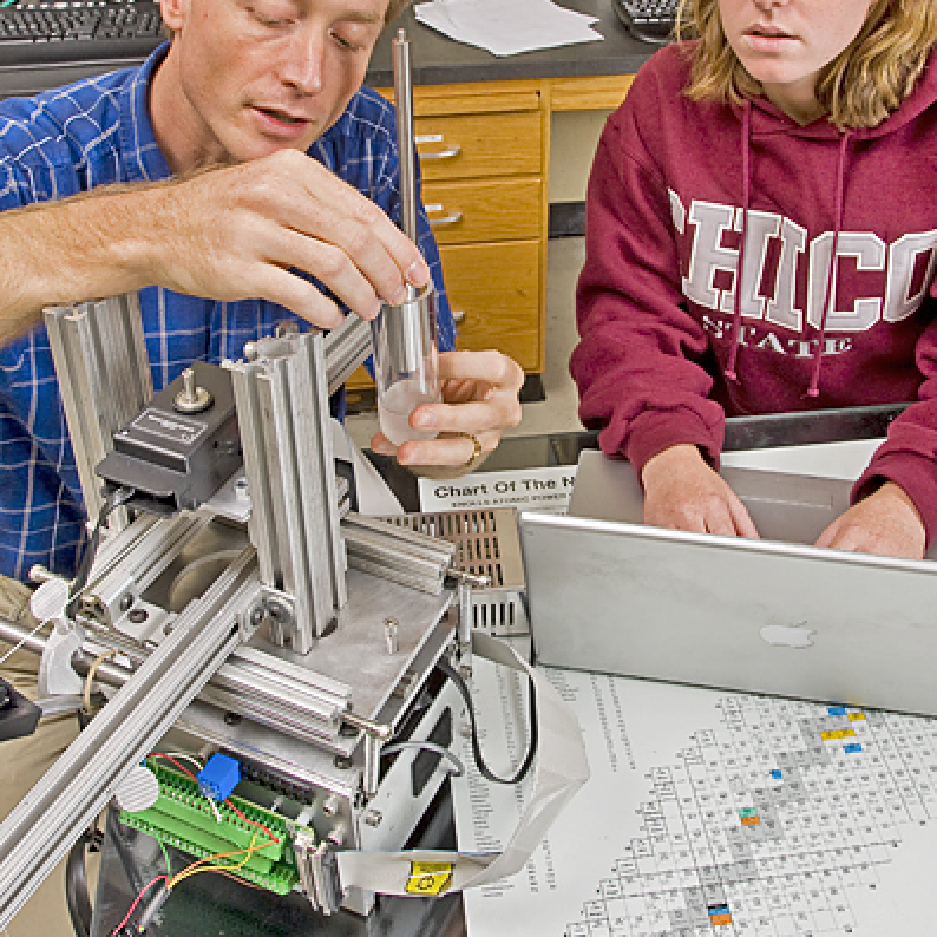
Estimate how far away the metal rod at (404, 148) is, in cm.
80.8
